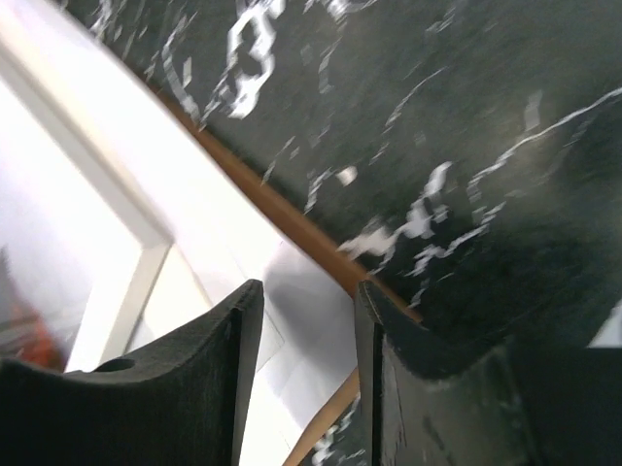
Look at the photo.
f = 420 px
Question: camera to the surface at (123, 193) distance pls
Answer: 21.4 cm

Question: What's the camera depth reading for the surface at (330, 77)?
Answer: 15.0 cm

Question: camera distance: the surface at (47, 301) less than the surface at (269, 91)?
Answer: no

Question: From where this photo was taken, how far away is the surface at (566, 340)?
Answer: 12.1 cm

Question: Find the distance between the surface at (486, 284) and the camera.
Answer: 13.2 cm

Question: The surface at (566, 340) from the surface at (486, 284), distance?
Answer: 2.7 cm

